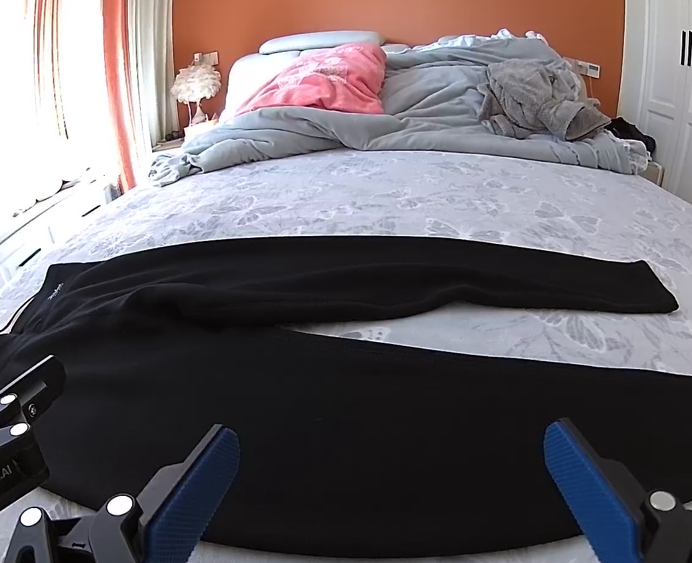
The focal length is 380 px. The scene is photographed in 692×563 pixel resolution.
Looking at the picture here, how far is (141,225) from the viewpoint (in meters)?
0.66

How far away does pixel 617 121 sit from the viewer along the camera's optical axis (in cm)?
165.2

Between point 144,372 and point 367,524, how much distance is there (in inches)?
8.98

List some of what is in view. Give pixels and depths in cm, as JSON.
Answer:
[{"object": "grey duvet", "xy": [422, 113], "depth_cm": 124.9}]

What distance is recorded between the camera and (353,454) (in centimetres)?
22.3

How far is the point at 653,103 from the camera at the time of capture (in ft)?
4.92

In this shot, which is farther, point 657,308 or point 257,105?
point 257,105

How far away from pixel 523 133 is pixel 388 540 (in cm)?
132.6

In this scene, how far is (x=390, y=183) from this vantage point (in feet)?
2.54

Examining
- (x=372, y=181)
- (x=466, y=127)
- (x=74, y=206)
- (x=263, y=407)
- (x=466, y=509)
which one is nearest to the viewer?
(x=466, y=509)

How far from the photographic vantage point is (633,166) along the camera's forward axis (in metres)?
1.00

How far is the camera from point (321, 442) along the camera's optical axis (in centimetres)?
23.3

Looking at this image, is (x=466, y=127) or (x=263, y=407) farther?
(x=466, y=127)

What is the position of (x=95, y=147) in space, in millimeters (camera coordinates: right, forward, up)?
(-1376, 1620, 747)

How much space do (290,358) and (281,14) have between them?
2165mm

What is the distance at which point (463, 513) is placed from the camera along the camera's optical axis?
7.07 inches

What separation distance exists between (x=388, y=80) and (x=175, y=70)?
1.49m

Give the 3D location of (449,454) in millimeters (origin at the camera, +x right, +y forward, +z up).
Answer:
(65, 216, -111)
